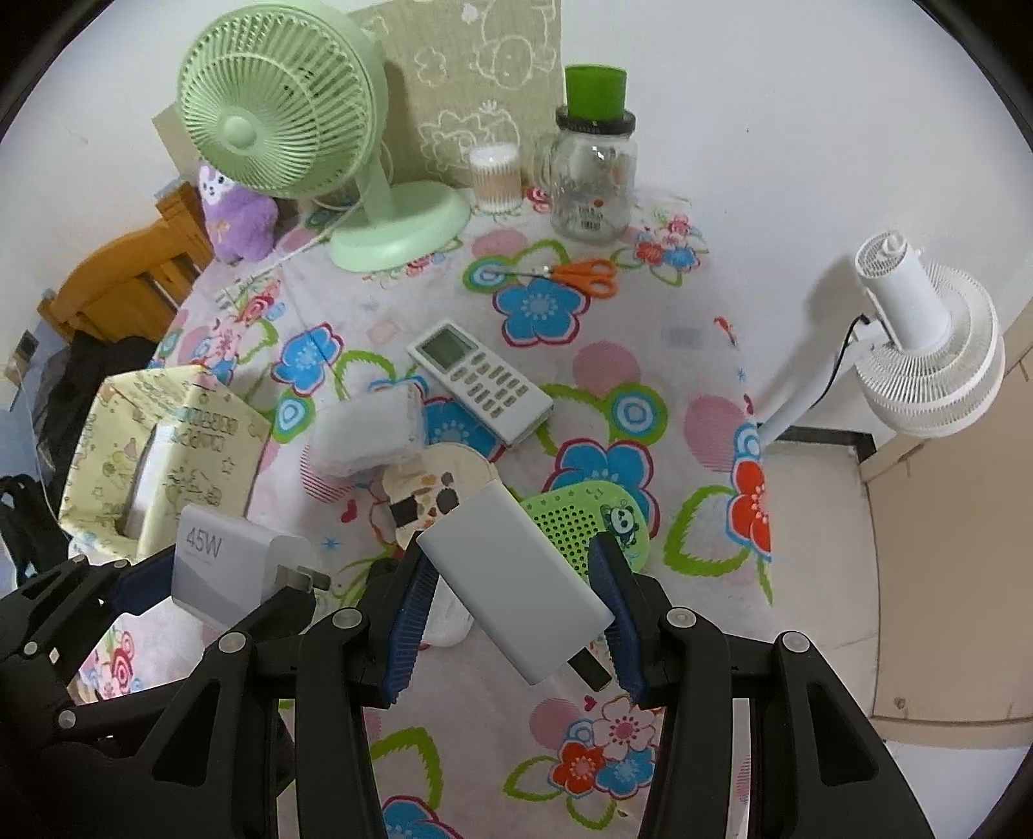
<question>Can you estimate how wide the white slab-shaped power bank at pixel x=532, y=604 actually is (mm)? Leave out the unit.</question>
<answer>24</answer>
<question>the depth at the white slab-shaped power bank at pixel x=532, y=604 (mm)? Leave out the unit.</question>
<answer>84</answer>
